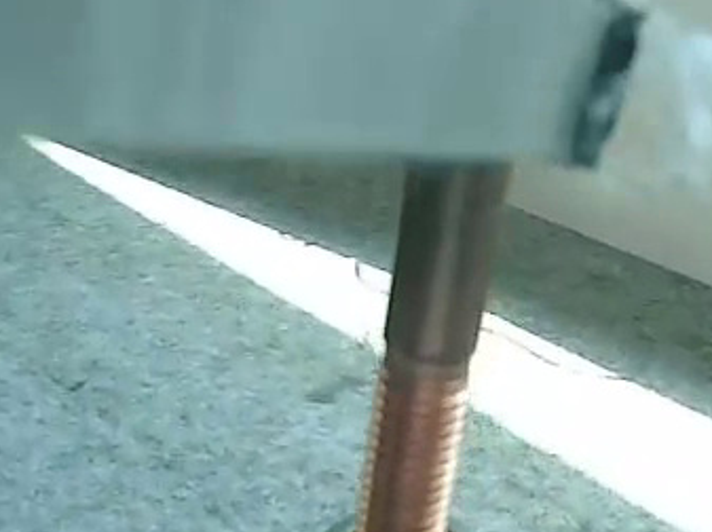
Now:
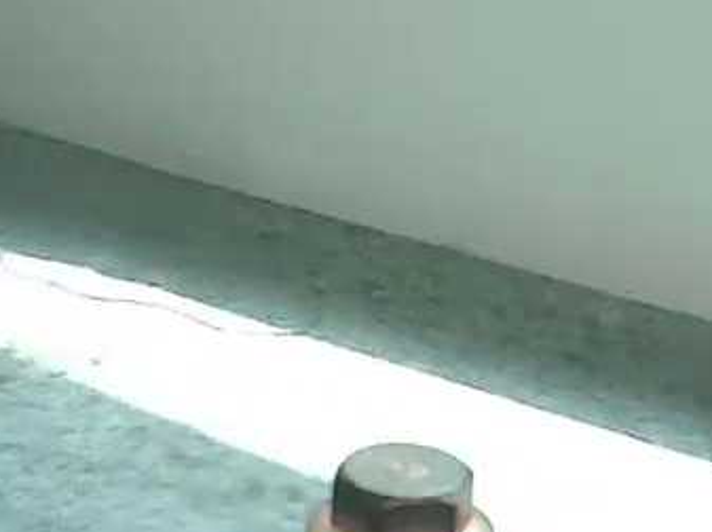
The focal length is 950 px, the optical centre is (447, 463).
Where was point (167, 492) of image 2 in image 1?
[503, 517]
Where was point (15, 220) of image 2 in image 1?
[373, 236]
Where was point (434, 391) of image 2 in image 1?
out of view
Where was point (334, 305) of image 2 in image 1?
[665, 356]
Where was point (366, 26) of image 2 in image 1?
out of view
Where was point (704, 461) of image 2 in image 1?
out of view
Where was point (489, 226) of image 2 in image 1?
out of view
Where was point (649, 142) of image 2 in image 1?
out of view
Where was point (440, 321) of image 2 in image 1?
out of view
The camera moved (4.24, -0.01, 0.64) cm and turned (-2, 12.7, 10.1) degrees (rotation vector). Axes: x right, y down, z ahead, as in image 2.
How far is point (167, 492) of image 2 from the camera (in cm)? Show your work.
In image 1: (503, 517)
Lens distortion: small
Without the rotation = (503, 517) rotated by (2, -12.7, -10.1) degrees = (298, 492)
Parallax in x = 298 − 167 = 131 px
Pixels from centre = 298 − 447 = -149 px
Depth = (focal length × move right − pixels from centre × move ahead) ÷ parallax = (950 × 4.24 − (-149) × 0.64) ÷ 131 = (4028 − (-95.36)) ÷ 131 = 4123.36 ÷ 131 = 31.5 cm
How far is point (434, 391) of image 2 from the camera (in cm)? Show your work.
In image 1: out of view, so can't triangulate
Depth by eye ≈ 38.4 cm
